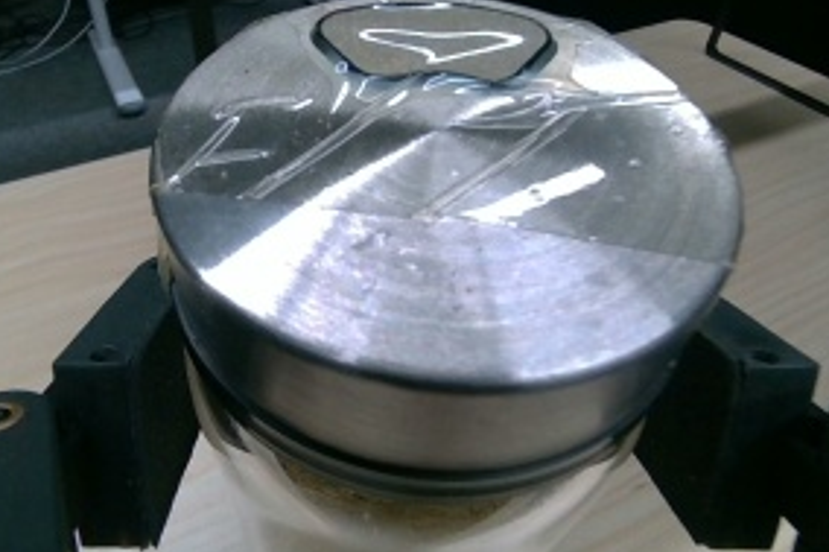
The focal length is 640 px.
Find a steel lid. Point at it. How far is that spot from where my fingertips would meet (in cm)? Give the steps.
Where the fingertips would meet: at (401, 285), depth ≈ 11.4 cm
Steel lid: at (445, 191), depth ≈ 6.5 cm
Forward = object depth − fingertip depth = 6.5 − 11.4 = -4.9 cm
Right of the fingertips ≈ 0.0 cm
Down from the fingertips ≈ -1.3 cm
Straight-line distance = √(forward² + right² + down²) = √((-4.9)² + 0.0² + (-1.3)²) = 5.1 cm
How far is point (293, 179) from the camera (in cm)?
6.6
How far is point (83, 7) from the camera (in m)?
1.96
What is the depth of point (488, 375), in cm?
5.2
